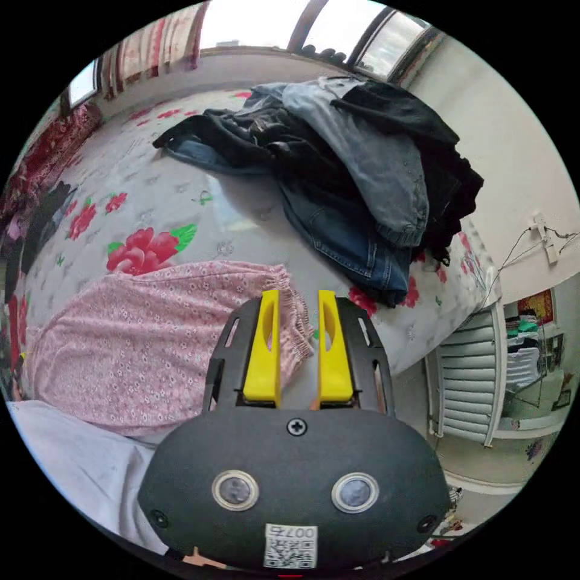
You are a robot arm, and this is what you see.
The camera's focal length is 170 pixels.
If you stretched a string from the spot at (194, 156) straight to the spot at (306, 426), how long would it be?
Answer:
~22.1 inches
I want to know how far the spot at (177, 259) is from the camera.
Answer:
~10.9 inches
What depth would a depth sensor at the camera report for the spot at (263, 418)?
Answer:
~1.8 inches
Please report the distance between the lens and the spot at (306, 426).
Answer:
~1.7 inches
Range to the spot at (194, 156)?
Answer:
~12.5 inches
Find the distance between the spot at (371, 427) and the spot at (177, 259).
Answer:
~14.0 inches
